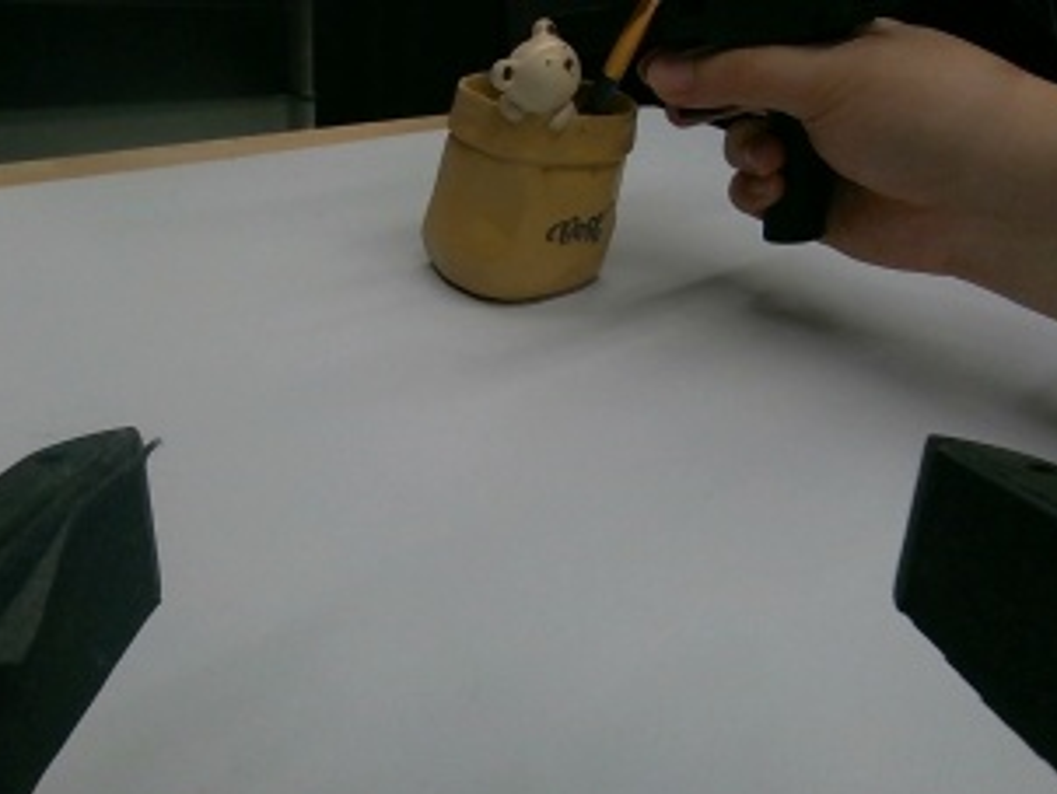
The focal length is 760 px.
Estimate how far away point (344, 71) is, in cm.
179.4
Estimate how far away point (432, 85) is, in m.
2.015
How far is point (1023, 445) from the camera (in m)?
0.276
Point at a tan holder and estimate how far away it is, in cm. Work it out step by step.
Pixel: (523, 208)
Edge pixels: (503, 298), (542, 117)
Span in pixels = sqrt((542 - 503)^2 + (298 - 117)^2) = 185 px
Physical span ≈ 7.2 cm
Depth = focal length * physical span / span in pixels = 760 * 7.2 / 185 = 29.6 cm
